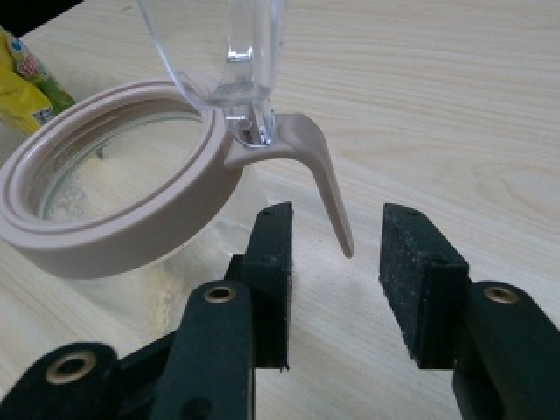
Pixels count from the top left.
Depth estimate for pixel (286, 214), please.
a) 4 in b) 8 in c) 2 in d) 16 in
a
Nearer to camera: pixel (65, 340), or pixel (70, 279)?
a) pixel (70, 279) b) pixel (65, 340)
a
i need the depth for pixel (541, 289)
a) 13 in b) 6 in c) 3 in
b
